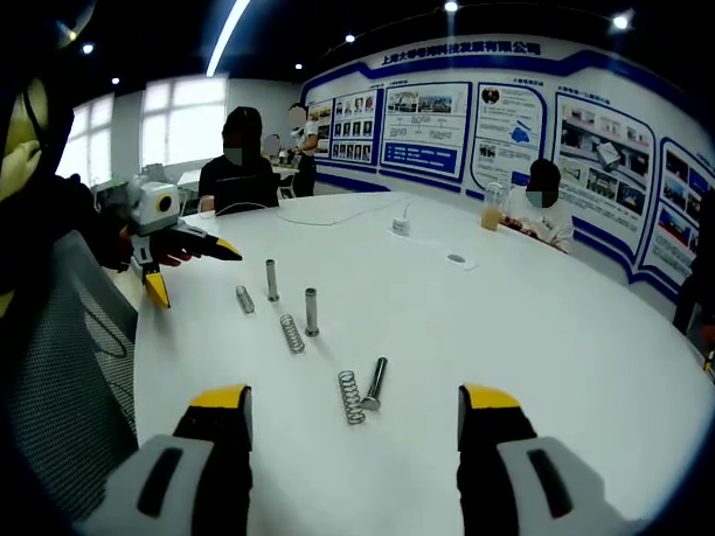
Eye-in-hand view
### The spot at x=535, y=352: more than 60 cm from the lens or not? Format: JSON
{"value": false}

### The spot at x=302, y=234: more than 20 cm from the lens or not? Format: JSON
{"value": true}

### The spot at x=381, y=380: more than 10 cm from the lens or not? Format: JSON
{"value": true}

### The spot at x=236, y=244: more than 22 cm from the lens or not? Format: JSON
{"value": true}

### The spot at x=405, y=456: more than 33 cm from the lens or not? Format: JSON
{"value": false}

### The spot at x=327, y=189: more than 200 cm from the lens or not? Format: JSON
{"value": true}

